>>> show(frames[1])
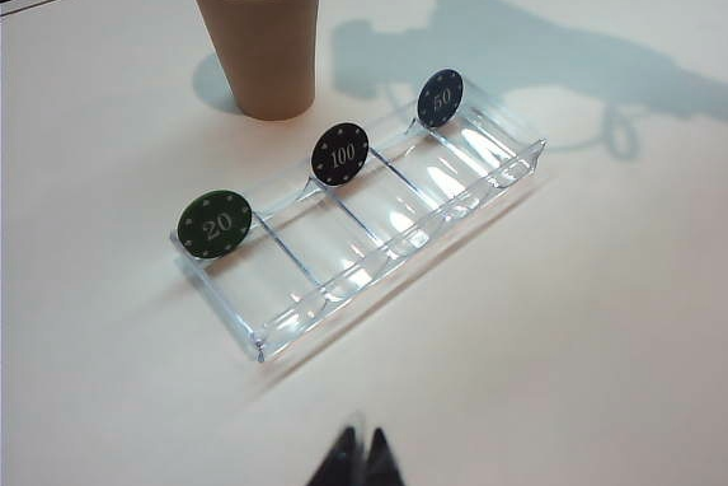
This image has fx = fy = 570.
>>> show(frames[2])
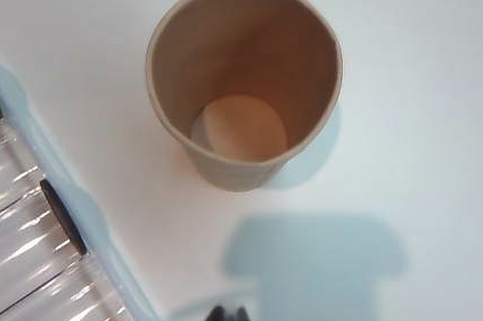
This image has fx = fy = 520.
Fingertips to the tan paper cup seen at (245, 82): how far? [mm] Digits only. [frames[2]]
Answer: 184
